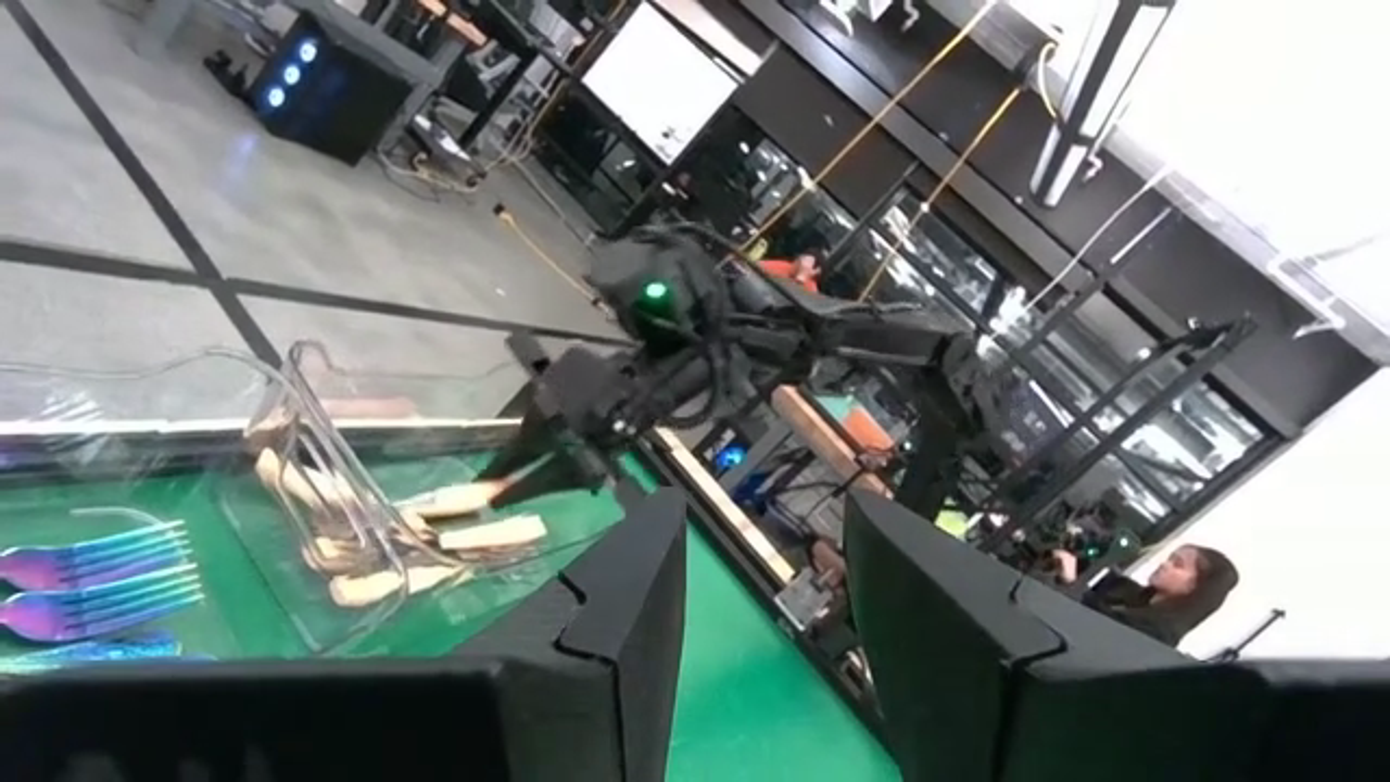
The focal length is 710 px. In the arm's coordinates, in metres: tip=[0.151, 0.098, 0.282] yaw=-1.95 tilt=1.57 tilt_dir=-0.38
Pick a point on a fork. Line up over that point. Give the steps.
Fork: at (51, 617)
Spot straight below the gripper: below the picture
Offset right in the picture ≈ -0.116 m
Offset up in the picture ≈ 0.141 m
Picture right, in the arm's axes = (cos(yaw), sin(yaw)) = (cos(-1.95), sin(-1.95)) = (-0.370, -0.929)
Picture up, in the arm's axes = (-sin(yaw), cos(yaw)) = (0.929, -0.370)
Move = offset right × picture right + offset up × picture up = -0.116 × (-0.370, -0.929) + 0.141 × (0.929, -0.370) = (0.174, 0.056) m
New position = tip + move = (0.151, 0.098) + (0.174, 0.056) = (0.325, 0.154) m
Length of the move = √(0.174² + 0.056²) = 0.183 m
Lined up before moving (within 0.02 m)? 0.183 ≥ 0.02, so no
